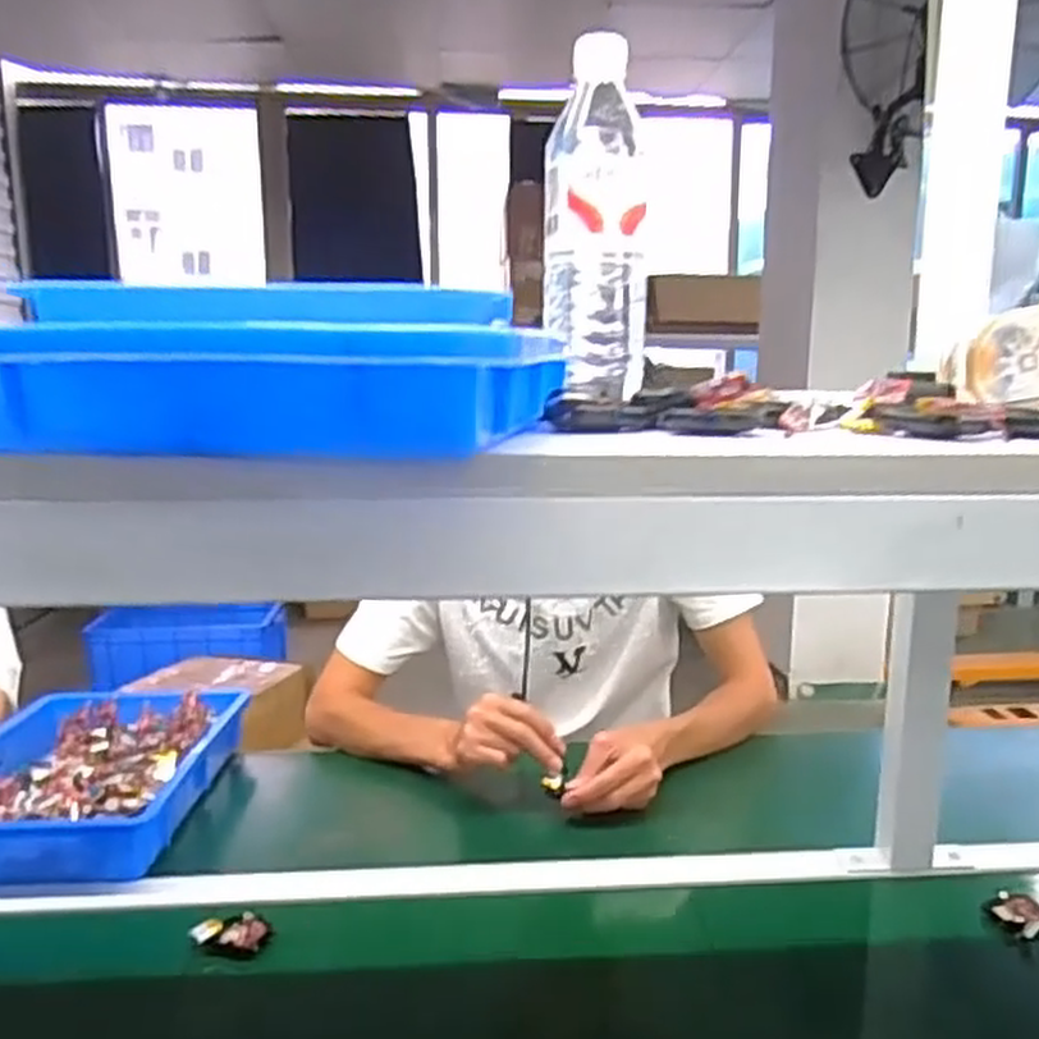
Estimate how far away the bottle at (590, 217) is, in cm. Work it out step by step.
Opposite edges: (599, 31), (594, 400)
True span ≈ 22.6 cm
Span in pixels = √((599 - 594)² + (400 - 31)²) = 369 px
Focal length ≈ 950 px
Distance from the camera = focal length × true span / span in pixels = 950 × 22.6 / 369 = 58.2 cm
